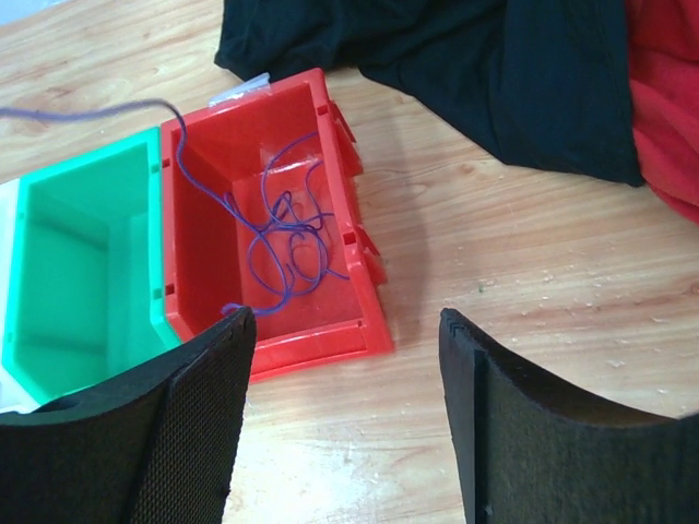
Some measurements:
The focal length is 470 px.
How distant is the red plastic bin at [328, 328] from the gripper fingertips in metres?
Answer: approximately 0.134 m
Quick one: is the green plastic bin at [86, 330] leftward of the tool tip?
Answer: yes
The green plastic bin at [86, 330]: still ahead of the fingertips after they advance 0.06 m in the direction they face?
Answer: yes
